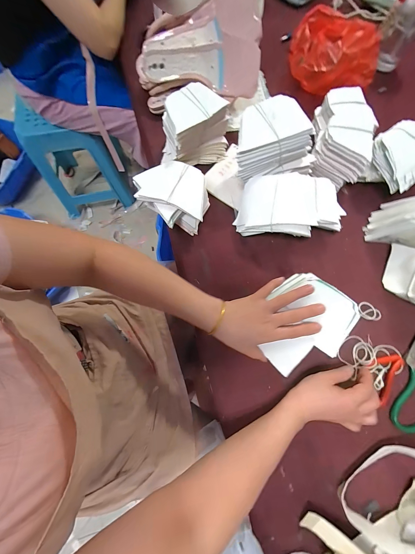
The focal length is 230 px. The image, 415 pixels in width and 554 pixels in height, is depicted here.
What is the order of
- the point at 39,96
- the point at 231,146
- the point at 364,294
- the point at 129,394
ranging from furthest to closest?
1. the point at 39,96
2. the point at 231,146
3. the point at 364,294
4. the point at 129,394

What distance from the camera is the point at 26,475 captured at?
0.169 metres

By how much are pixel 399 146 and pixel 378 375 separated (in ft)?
1.435

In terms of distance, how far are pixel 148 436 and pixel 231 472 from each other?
7.77 inches

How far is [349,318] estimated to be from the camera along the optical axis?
339 millimetres

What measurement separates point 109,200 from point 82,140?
0.368 meters

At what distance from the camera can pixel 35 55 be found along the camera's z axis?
581mm

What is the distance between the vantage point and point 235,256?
45.4 centimetres

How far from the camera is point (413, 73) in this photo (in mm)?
660

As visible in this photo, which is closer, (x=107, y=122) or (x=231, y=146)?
(x=231, y=146)

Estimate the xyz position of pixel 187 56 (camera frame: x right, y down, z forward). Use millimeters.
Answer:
(-44, -482, 496)

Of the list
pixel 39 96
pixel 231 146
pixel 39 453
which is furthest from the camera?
pixel 39 96

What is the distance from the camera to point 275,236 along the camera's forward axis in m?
0.475

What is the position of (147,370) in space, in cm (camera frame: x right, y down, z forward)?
(-11.7, 18.5, 44.7)

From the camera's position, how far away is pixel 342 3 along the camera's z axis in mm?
727

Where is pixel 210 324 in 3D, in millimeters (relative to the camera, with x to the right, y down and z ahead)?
(5, 71, 334)

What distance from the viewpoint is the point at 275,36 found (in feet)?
2.127

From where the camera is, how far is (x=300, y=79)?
56.6 cm

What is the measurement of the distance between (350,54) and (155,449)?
3.038 ft

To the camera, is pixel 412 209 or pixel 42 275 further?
pixel 412 209

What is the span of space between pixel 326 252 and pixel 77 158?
147.0cm

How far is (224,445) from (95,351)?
232mm

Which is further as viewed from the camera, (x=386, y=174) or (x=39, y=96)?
(x=39, y=96)
